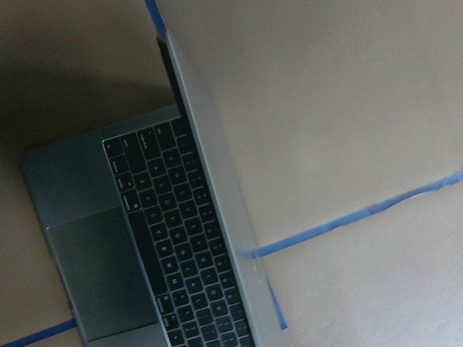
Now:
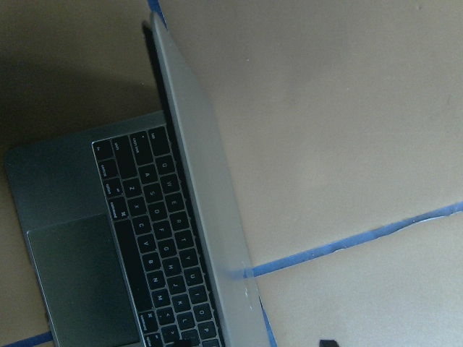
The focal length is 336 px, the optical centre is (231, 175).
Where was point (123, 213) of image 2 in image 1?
[135, 205]
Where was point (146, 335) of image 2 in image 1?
[163, 316]
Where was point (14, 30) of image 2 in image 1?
[20, 38]
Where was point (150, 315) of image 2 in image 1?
[166, 298]
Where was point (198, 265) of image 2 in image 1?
[208, 248]
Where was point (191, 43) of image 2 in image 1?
[189, 42]
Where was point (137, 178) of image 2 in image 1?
[146, 172]
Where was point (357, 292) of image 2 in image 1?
[356, 265]
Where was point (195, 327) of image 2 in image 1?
[209, 306]
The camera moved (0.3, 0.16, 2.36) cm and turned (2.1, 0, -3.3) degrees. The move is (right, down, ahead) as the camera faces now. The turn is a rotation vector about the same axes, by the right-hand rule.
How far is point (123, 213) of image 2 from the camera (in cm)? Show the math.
In image 1: (135, 205)
Lens distortion: small
With the camera's turn undone = (135, 205) rotated by (-2.1, 0, 3.3) degrees = (133, 212)
Parallax in x = 133 - 123 = 10 px
Pixels from centre = 133 - 231 = -98 px
Depth = (focal length * move right - pixels from centre * move ahead) / parallax = (336 * 0.3 - (-98) * 2.36) / 10 = (100.8 - (-231.28)) / 10 = 332.08 / 10 = 33.2 cm
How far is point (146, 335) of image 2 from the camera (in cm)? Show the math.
In image 1: (163, 316)
Lens distortion: small
With the camera's turn undone = (163, 316) rotated by (-2.1, 0, 3.3) degrees = (153, 326)
Parallax in y = 326 - 335 = -9 px, too small to triangulate
Estimated depth ~ 33.4 cm
